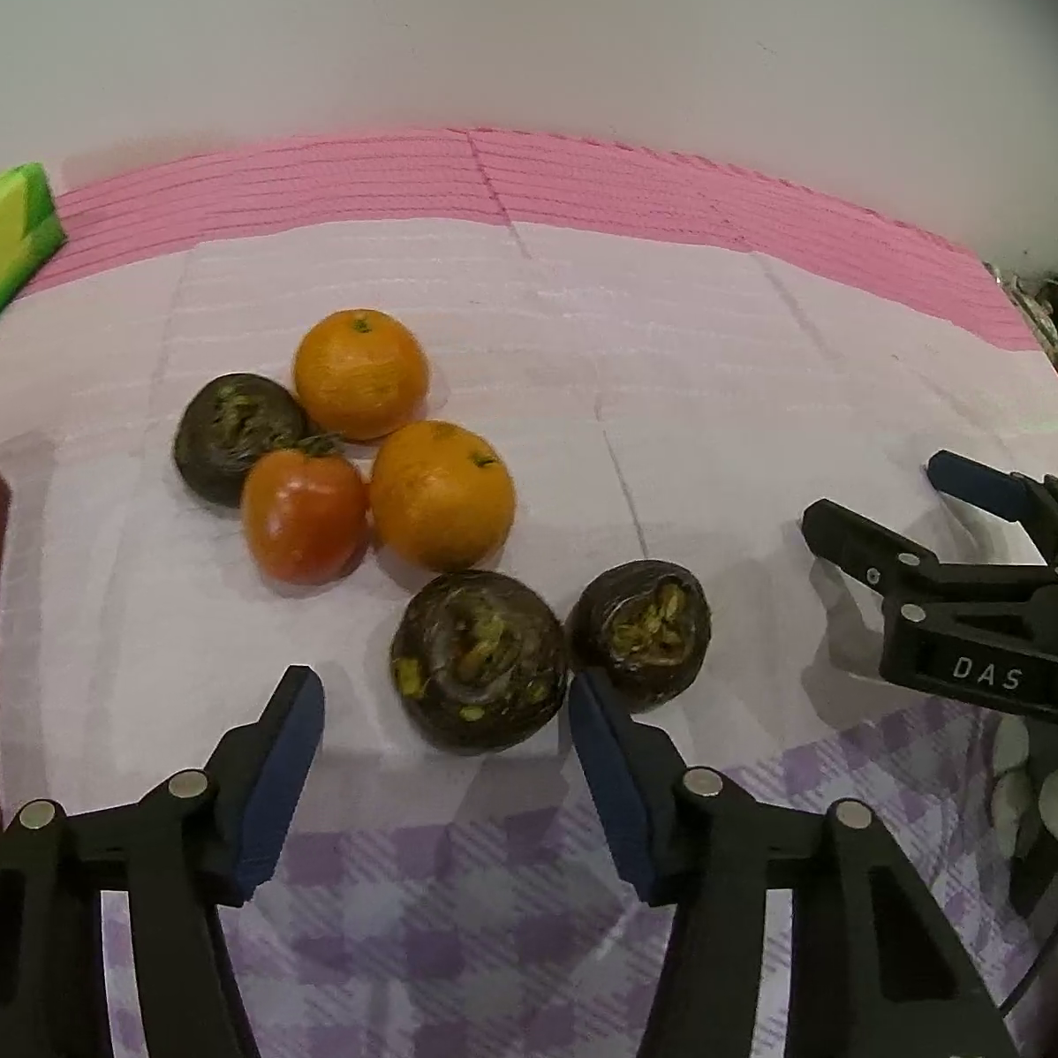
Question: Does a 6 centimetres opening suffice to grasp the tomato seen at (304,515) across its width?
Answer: yes

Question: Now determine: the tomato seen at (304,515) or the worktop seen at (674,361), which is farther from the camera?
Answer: the worktop

